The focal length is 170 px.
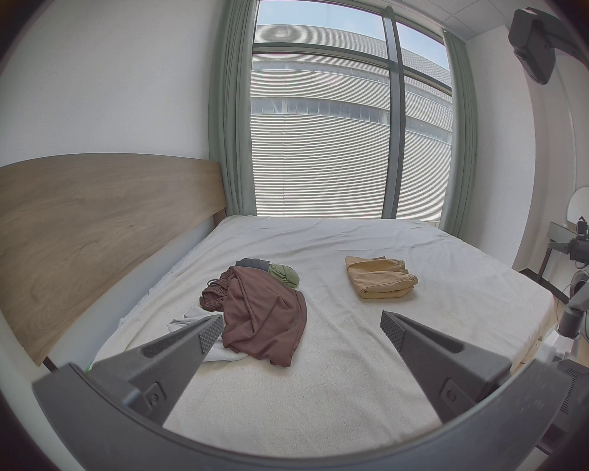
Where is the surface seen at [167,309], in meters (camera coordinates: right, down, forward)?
(-0.381, 0.225, 0.412)

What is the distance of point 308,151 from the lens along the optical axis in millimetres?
1411

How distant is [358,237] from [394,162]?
100.5cm

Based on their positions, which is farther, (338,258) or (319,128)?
(319,128)

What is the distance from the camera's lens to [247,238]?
96.9cm

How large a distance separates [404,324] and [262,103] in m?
1.72

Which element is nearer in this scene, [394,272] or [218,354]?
[218,354]

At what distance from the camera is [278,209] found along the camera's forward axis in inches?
61.89

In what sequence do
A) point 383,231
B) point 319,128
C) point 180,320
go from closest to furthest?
point 180,320 < point 383,231 < point 319,128

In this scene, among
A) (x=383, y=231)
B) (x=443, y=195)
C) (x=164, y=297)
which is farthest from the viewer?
(x=443, y=195)

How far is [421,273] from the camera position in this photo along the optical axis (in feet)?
2.08

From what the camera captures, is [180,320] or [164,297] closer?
[180,320]

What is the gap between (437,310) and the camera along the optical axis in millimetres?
429

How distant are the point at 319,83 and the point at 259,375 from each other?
6.268 ft

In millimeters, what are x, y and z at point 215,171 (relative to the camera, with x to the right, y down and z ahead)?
(-615, -495, 1200)

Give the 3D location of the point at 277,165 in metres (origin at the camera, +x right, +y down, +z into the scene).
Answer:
(-0.149, -0.627, 1.437)

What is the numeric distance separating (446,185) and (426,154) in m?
0.46

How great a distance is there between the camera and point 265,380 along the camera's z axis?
0.922 feet

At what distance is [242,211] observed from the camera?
1.43 metres

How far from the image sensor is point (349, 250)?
85.3cm

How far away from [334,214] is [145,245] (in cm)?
149.7

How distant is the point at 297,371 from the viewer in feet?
1.00

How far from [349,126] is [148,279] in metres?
1.80
